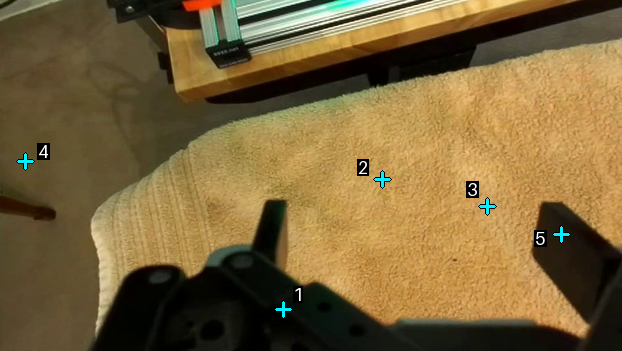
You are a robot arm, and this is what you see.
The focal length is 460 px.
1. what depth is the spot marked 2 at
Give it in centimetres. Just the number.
40.2
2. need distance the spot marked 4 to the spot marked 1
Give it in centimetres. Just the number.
145.8
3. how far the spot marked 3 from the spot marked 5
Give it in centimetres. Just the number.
25.6
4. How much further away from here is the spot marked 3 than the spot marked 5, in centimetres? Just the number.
24.6
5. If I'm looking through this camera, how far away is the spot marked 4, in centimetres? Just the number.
131.3
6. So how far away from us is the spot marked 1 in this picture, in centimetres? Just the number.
9.1
